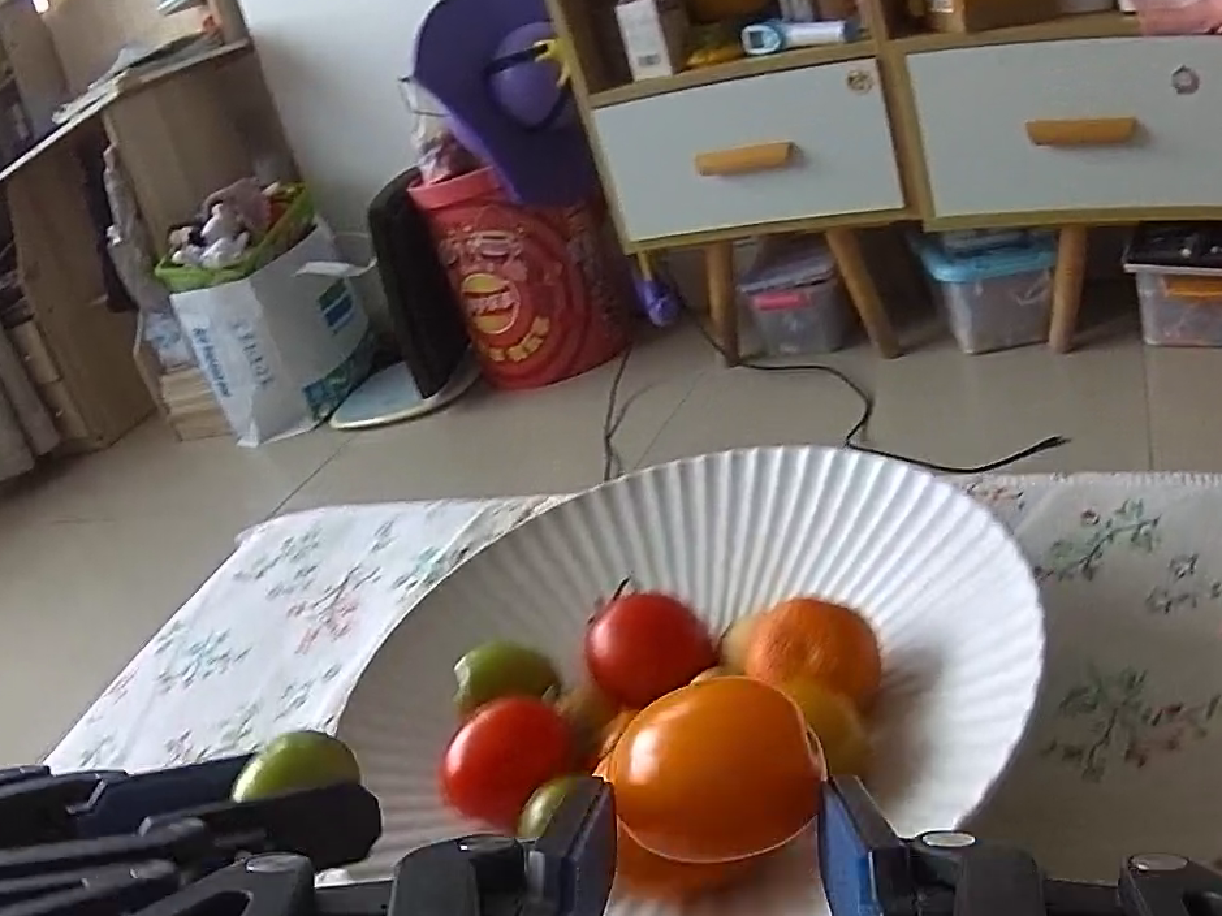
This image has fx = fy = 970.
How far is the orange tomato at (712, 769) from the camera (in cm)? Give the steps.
Physical size ≈ 2.7 cm
Edges: (684, 689), (745, 859)
Apparent size = √((745 - 684)² + (859 - 689)²) = 181 px
Distance from the camera = focal length · physical size / apparent size = 970 · 2.7 / 181 = 14.5 cm
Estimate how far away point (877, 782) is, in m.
0.236
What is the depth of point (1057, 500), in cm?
34.5
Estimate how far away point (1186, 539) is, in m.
0.313
